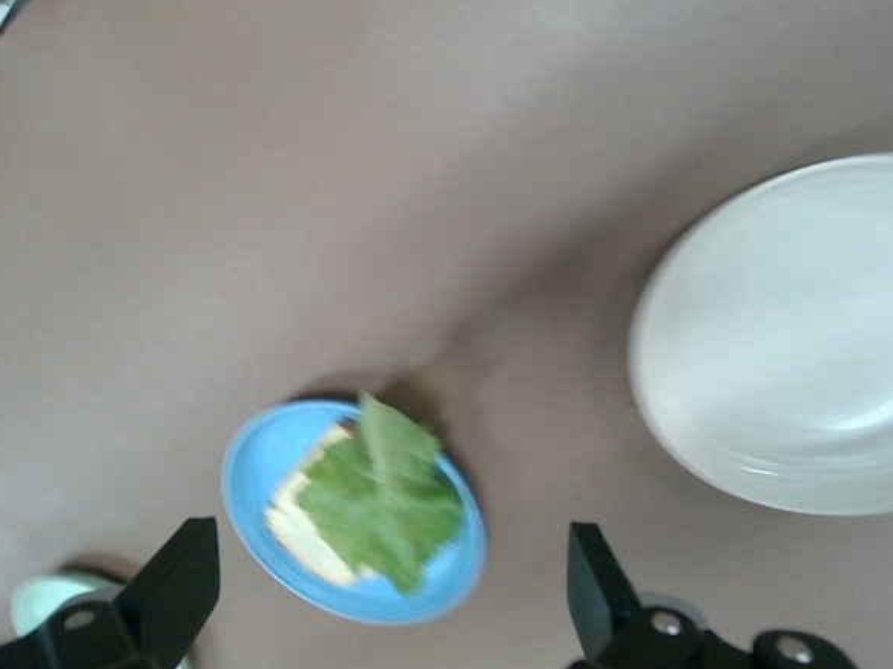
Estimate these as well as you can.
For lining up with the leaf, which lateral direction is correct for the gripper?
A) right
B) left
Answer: B)
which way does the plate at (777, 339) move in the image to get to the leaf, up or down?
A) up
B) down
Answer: B)
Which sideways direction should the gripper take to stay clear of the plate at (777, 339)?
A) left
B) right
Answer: A)
